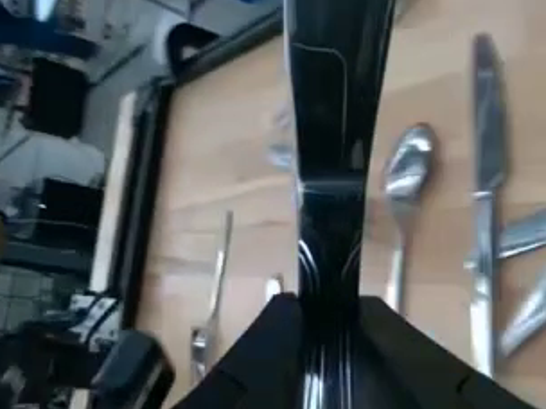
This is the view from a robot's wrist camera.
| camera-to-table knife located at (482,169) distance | 35.7 cm |
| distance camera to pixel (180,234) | 67.5 cm |
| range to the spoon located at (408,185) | 39.8 cm |
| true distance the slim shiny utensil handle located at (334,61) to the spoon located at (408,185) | 32.3 cm |
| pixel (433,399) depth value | 6.6 cm |
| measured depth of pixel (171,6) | 321.4 cm |
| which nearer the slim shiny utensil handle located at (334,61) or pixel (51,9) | the slim shiny utensil handle located at (334,61) |
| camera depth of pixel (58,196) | 263.6 cm |
